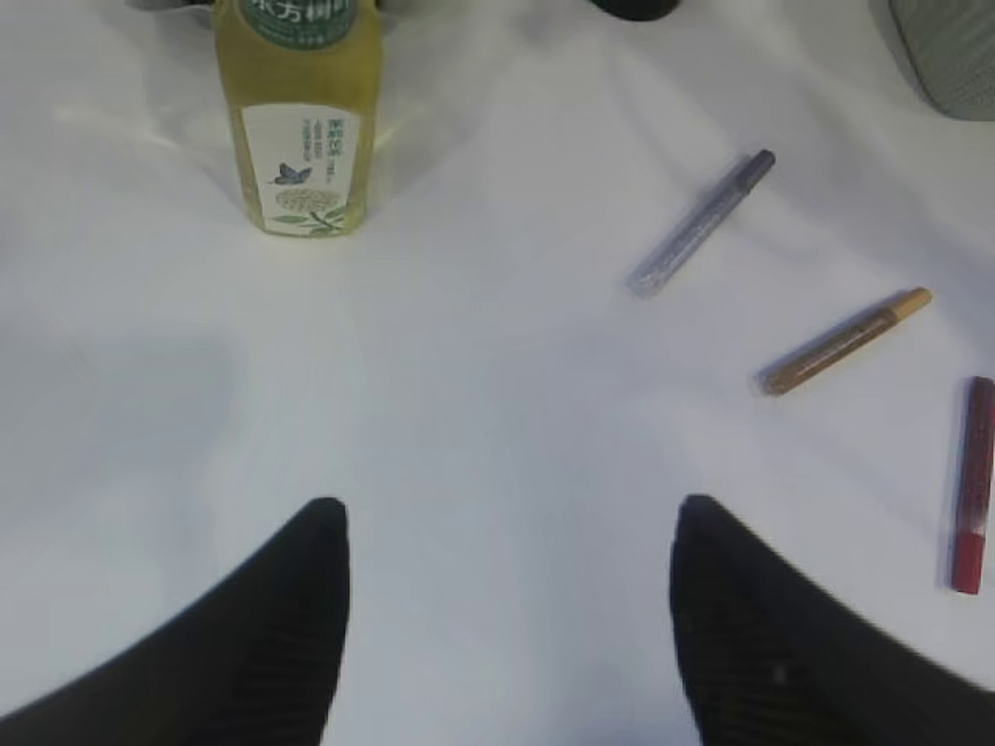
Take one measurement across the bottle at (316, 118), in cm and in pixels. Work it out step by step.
Actual size ≈ 5.6 cm
Edge pixels: (229, 118), (377, 118)
Size in the image = 377 - 229 = 148 px
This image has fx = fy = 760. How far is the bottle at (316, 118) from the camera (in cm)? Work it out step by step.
Distance from the camera = focal length · actual size / size in the image = 760 · 5.6 / 148 = 28.8 cm
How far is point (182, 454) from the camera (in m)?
0.36
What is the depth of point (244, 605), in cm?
8.6
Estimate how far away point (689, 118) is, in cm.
47.7
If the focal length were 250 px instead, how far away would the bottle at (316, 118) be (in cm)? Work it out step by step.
Distance from the camera = focal length · actual size / size in the image = 250 · 5.6 / 148 = 9.5 cm
